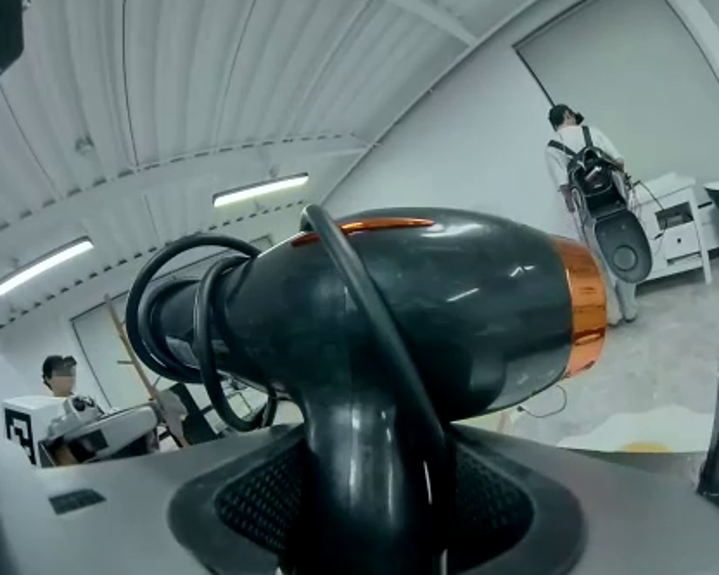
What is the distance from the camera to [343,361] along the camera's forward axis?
0.068m

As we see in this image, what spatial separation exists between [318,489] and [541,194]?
3066mm

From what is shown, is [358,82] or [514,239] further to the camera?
[358,82]

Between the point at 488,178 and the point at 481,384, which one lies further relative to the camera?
the point at 488,178

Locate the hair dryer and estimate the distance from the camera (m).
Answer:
(429, 299), 0.065 m

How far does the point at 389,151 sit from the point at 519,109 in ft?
5.868

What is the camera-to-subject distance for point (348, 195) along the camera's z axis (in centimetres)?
436.8

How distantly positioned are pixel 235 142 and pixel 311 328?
301.1 centimetres

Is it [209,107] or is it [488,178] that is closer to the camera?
[209,107]

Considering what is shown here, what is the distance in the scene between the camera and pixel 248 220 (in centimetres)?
443.7

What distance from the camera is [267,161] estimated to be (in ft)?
8.733

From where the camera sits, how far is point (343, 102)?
2.549m

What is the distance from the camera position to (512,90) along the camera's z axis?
2.041 m

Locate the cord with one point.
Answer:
(178, 323)

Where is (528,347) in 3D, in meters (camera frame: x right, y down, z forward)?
(0.045, 0.016, 0.061)

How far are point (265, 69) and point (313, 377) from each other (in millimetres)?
2462

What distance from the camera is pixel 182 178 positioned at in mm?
2158

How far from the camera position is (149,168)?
1.967 metres

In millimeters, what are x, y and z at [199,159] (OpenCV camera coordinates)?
(-1589, -1265, 2251)
